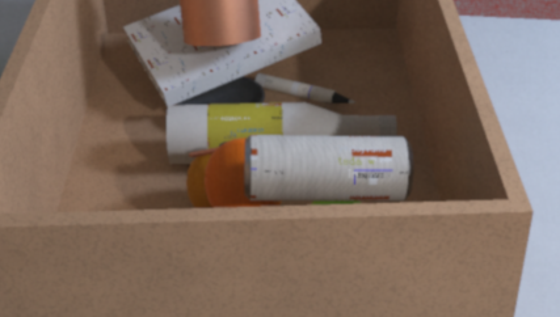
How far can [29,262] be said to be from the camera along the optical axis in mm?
632

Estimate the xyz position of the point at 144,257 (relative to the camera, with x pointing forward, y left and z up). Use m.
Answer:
(0.631, 0.092, -0.068)

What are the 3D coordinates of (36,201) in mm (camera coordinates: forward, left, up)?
(818, 214, -38)

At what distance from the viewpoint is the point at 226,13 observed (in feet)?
3.128

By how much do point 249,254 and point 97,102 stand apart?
477mm

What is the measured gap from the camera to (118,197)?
2.981 feet

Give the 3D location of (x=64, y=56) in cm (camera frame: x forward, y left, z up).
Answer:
(94.3, 21.8, 10.3)

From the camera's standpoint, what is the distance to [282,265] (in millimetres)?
638

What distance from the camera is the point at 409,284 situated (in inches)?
25.64

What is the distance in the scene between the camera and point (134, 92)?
1.068 m

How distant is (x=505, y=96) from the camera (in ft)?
3.455

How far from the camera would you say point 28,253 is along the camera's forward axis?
24.69 inches

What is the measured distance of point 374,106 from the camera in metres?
1.034
